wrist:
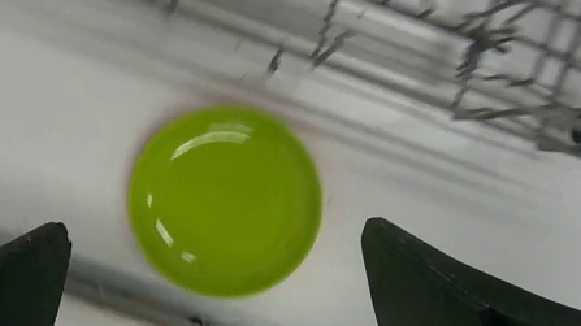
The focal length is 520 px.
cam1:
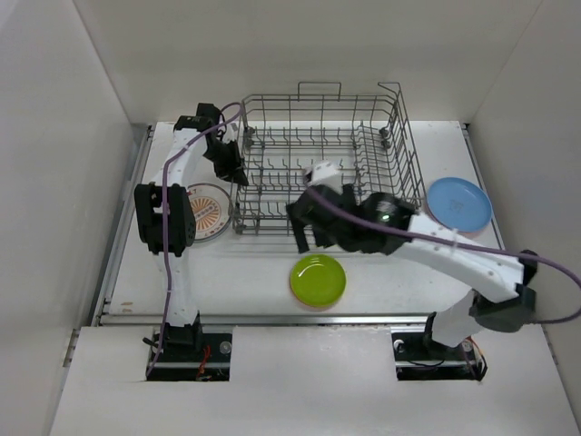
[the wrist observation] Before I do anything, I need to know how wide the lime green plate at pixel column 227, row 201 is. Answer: About 15.7 centimetres.
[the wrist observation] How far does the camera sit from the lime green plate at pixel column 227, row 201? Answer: That's 41.9 centimetres.
